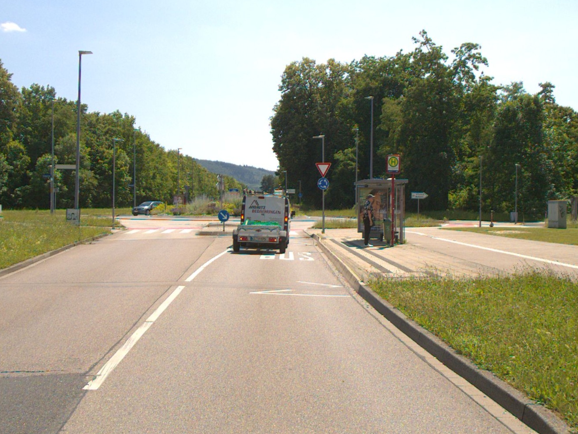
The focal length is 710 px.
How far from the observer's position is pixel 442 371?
22.6 feet

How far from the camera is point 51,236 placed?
27.4 m

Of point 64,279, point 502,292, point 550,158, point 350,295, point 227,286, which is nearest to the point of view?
point 502,292

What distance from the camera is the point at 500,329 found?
814cm

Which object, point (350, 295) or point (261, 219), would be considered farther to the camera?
point (261, 219)

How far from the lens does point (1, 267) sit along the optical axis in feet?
53.3

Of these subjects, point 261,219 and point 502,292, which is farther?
point 261,219

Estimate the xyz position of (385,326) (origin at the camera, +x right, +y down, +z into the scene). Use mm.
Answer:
(1288, 1398, 9538)

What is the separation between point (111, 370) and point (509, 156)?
70.8 m

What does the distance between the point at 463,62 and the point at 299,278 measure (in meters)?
68.7

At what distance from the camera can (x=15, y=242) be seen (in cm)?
2118

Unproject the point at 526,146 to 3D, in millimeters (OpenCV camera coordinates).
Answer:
(24405, -6894, 73065)

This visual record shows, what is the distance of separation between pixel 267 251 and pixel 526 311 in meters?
16.2

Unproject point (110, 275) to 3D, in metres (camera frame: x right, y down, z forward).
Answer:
(-4.07, 1.27, 16.05)

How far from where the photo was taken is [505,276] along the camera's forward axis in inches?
565

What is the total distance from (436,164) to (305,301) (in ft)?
223

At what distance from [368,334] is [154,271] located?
9.05m

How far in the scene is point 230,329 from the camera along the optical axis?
8.88m

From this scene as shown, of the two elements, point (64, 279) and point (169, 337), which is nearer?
point (169, 337)

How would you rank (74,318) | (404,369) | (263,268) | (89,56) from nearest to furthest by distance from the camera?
(404,369), (74,318), (263,268), (89,56)

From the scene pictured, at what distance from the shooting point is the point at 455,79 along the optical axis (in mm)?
79983

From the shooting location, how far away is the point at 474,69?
79175mm

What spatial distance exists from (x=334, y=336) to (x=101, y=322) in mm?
3096
